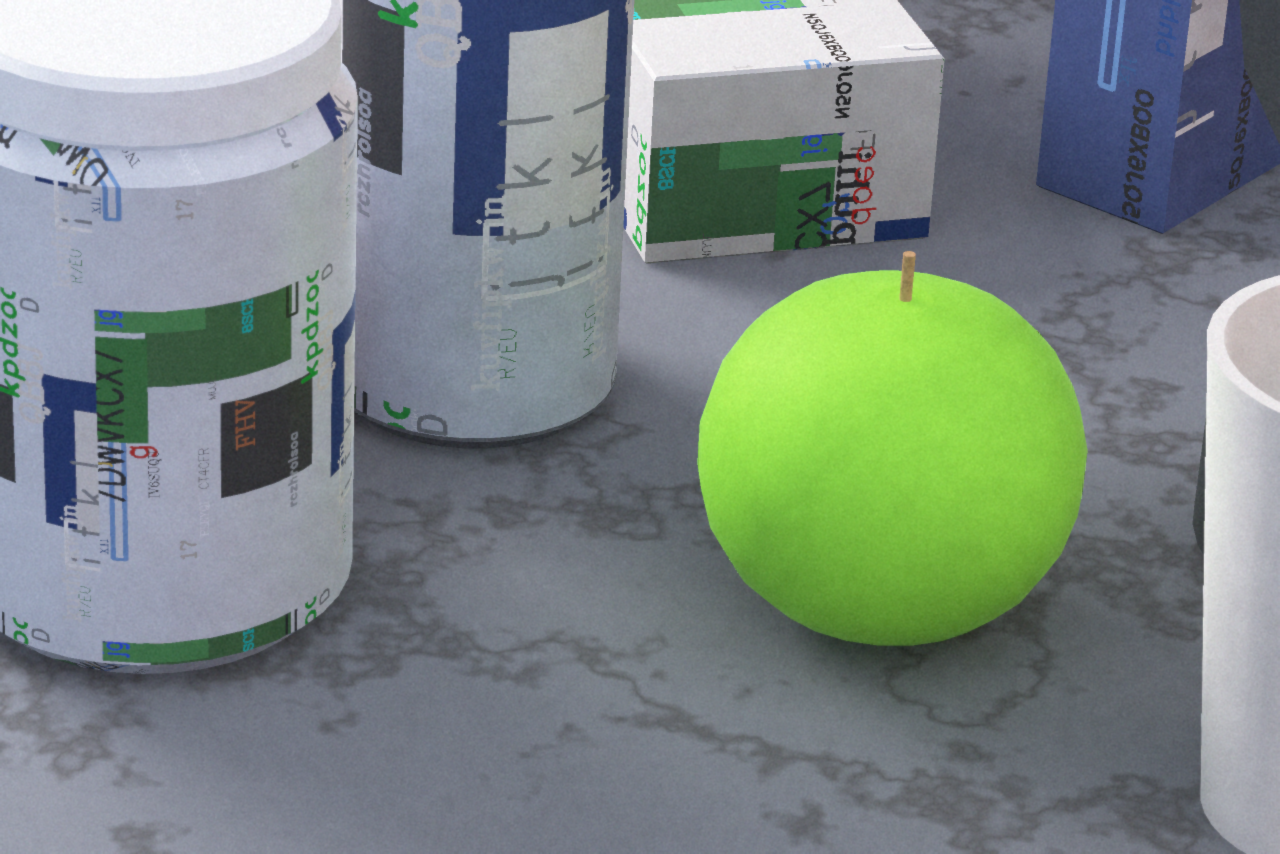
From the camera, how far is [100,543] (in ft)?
2.592

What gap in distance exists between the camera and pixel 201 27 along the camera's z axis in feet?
2.516

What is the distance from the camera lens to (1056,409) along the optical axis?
80.7cm

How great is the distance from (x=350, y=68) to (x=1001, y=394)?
163 mm

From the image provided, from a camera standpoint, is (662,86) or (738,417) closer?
(738,417)

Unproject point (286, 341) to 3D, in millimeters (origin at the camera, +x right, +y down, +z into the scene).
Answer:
(-68, -17, 782)

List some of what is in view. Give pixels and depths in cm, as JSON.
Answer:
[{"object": "box", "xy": [778, 126], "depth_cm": 96.7}]

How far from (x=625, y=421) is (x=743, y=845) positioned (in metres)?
0.163

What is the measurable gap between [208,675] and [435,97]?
0.435ft

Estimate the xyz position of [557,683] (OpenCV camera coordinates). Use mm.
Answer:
(-17, 52, 816)

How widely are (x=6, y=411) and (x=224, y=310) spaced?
0.164ft

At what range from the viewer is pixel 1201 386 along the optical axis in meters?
0.936

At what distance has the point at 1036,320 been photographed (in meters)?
0.961

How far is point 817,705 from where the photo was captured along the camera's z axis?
0.813 m

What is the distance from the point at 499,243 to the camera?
867 millimetres

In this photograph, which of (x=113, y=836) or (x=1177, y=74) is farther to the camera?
(x=1177, y=74)

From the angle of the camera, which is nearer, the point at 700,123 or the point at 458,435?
the point at 458,435

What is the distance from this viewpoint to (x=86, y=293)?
76.3 centimetres
